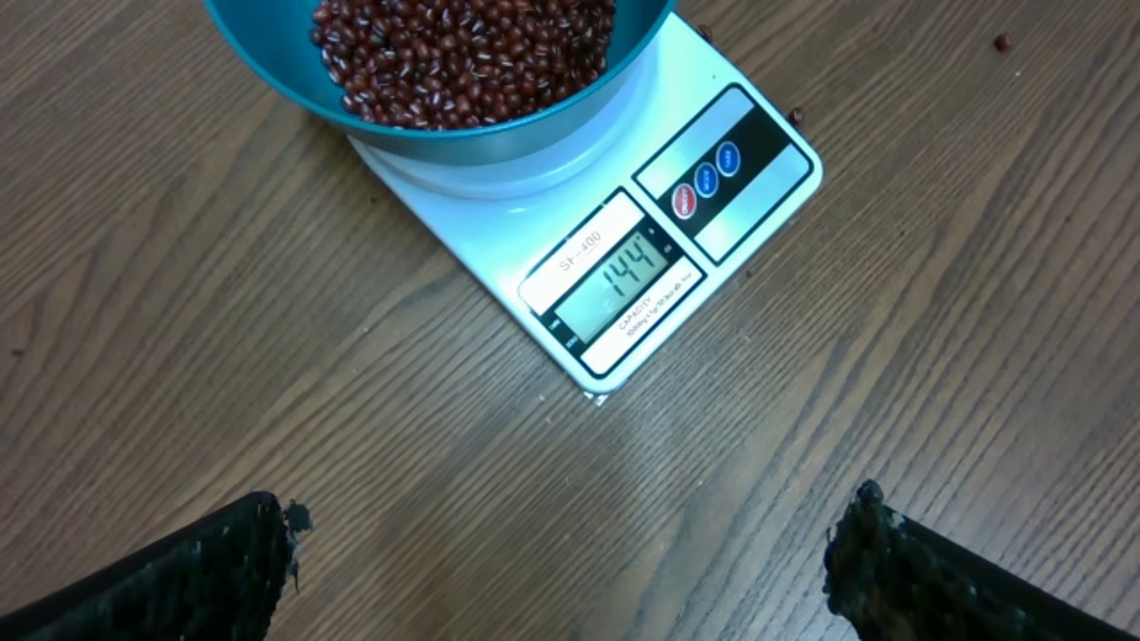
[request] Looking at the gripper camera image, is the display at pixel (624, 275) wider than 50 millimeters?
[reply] No.
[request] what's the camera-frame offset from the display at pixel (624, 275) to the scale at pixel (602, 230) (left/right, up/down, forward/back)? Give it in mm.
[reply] Left 9 millimeters / up 20 millimeters / forward 1 millimeter.
